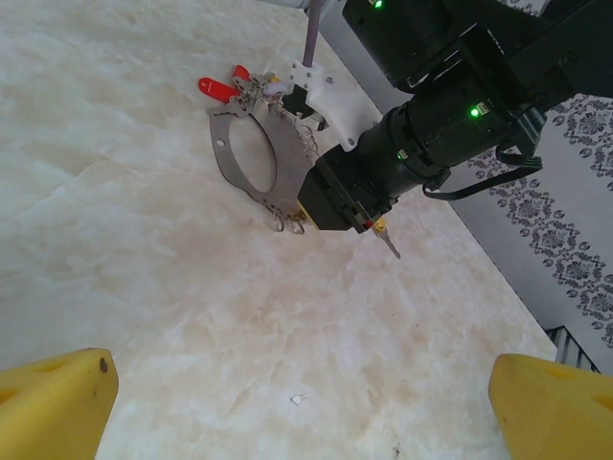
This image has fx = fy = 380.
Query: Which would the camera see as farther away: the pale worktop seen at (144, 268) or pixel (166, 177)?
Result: pixel (166, 177)
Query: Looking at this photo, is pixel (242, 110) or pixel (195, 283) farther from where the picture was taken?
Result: pixel (242, 110)
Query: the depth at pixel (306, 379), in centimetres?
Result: 29.4 cm
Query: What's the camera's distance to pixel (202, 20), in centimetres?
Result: 47.0 cm
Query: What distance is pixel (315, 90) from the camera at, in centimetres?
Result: 28.8 cm
